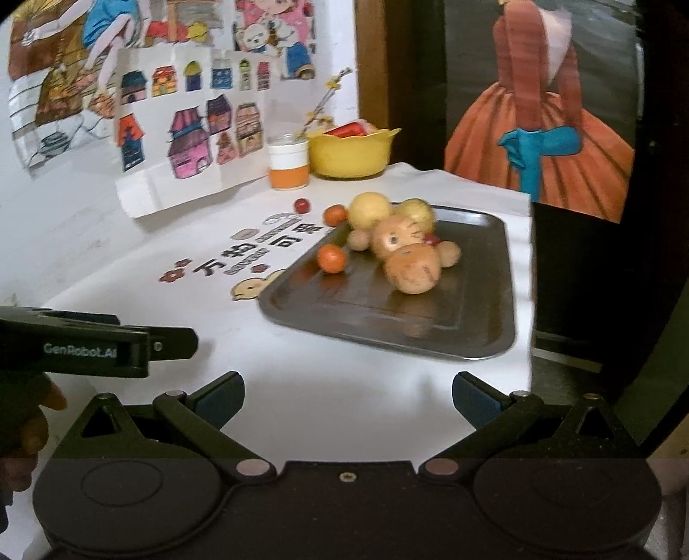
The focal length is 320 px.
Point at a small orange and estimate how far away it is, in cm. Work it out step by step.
Position in the image: (331, 257)
Endpoints: (317, 252), (345, 266)
Span in pixels = sqrt((345 - 317)**2 + (266 - 252)**2) = 31 px
Physical span ~ 3.0 cm
Distance from the camera = focal length * physical span / span in pixels = 320 * 3.0 / 31 = 31.0 cm
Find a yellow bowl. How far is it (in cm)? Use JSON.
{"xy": [355, 156], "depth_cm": 58.3}
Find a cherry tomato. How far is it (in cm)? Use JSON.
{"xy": [302, 206], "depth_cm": 46.5}
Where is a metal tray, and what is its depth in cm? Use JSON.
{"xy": [465, 318], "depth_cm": 24.2}
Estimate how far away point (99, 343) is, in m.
0.100
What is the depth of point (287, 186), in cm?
58.7
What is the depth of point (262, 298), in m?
0.259
